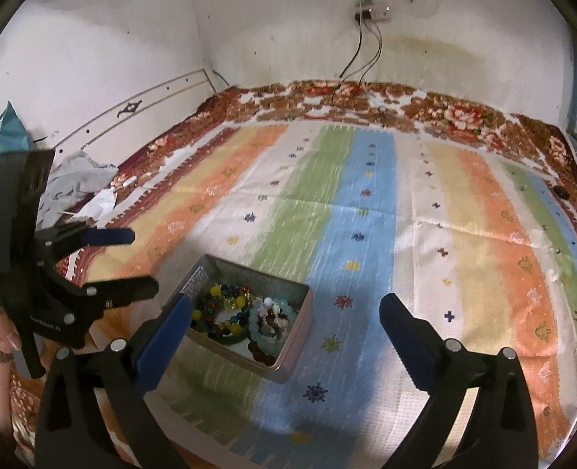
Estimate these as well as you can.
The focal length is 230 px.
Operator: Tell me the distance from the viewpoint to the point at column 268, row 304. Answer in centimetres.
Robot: It's about 26.3cm away.
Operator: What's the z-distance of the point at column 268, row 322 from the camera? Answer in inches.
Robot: 9.9in or so.
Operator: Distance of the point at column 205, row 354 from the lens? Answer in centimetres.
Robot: The point at column 205, row 354 sits about 24.1cm away.
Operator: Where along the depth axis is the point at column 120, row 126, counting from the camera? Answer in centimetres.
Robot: I'd say 74.1cm.
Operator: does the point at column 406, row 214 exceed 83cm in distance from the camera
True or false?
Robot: false
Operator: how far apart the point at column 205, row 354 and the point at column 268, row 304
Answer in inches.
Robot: I'd say 4.0in.
